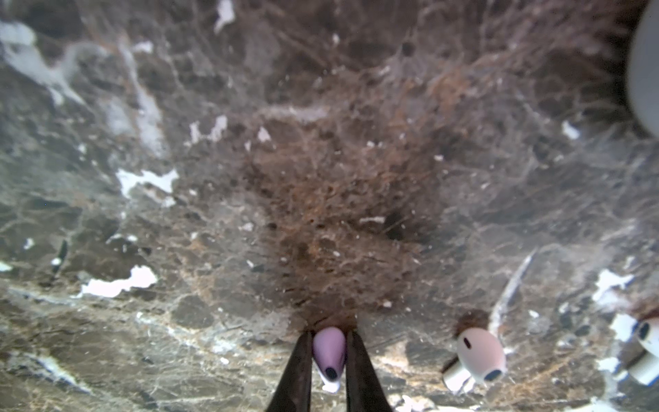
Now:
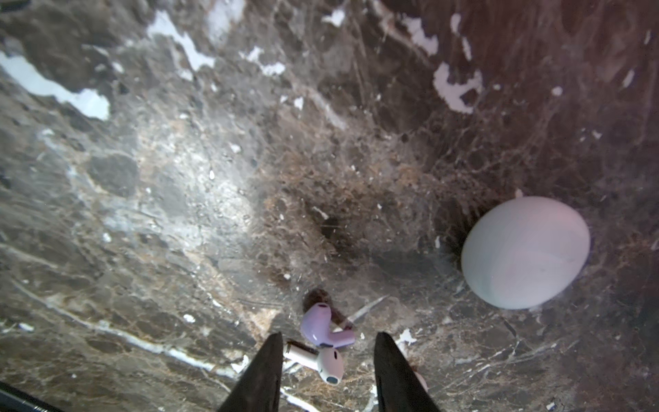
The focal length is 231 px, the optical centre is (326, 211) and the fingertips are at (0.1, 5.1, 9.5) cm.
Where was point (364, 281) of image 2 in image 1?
[487, 253]
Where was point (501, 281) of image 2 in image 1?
out of view
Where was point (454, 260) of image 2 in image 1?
[625, 130]
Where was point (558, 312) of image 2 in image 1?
out of view
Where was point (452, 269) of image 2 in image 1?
[630, 146]
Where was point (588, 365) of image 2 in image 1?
out of view
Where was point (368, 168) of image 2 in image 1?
[388, 128]
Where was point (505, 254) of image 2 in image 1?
out of view
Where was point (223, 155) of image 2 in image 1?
[244, 241]
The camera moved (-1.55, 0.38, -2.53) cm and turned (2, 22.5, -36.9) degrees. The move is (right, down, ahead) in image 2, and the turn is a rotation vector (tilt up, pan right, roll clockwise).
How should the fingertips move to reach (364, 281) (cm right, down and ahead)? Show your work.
Match in image 1: (487, 253)
Lens distortion: small
Corrected for the turn = (487, 253) rotated by (-2, -22.5, 36.9) degrees = (333, 306)
Disparity in x = 333 − 364 = -31 px
Pixels from centre = 333 − 326 = 7 px
Depth = (focal length × move right − pixels from centre × move ahead) ÷ disparity = (231 × (-1.55) − 7 × (-2.53)) ÷ (-31) = (-358.05 − (-17.71)) ÷ (-31) = -340.34 ÷ (-31) = 11.0 cm
Right of the camera ≈ 1.8 cm
Down from the camera ≈ 3.1 cm
From the fingertips = (right, down, depth) − fingertips = (1.8, 3.1, 11.0) − (0.1, 5.1, 9.5) = (1.7, -2.0, 1.5) cm
Would closing now pinch that exact spot? no
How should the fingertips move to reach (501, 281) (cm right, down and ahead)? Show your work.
Match in image 1: out of view, so can't triangulate
Estimated depth ≈ 9.7 cm
Right of the camera ≈ 7.4 cm
Down from the camera ≈ 2.7 cm
From the fingertips = (right, down, depth) − fingertips = (7.4, 2.7, 9.7) − (0.1, 5.1, 9.5) = (7.3, -2.4, 0.2) cm
Would closing now pinch that exact spot? no
